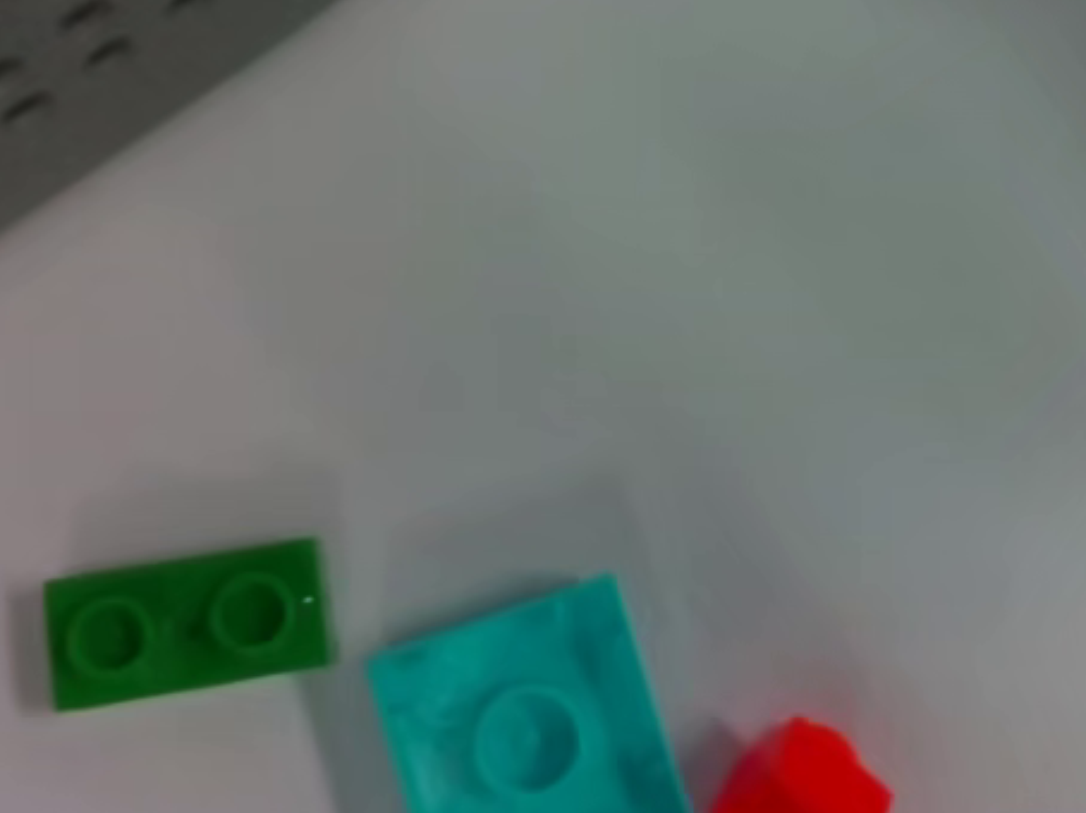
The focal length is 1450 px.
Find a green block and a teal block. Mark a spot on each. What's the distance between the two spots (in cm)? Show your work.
Green block: pixel (187, 622), depth ≈ 17.3 cm
Teal block: pixel (529, 730), depth ≈ 17.7 cm
Offset across the image ≈ 4.2 cm
Depth offset = 17.7 - 17.3 = 0.4 cm
Distance = √(offset across the image² + depth offset²) = √(4.2² + 0.4²) = 4.2 cm
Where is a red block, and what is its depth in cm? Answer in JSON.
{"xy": [802, 795], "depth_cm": 17.5}
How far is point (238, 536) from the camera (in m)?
0.183
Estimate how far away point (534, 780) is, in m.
0.175
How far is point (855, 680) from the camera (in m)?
0.191
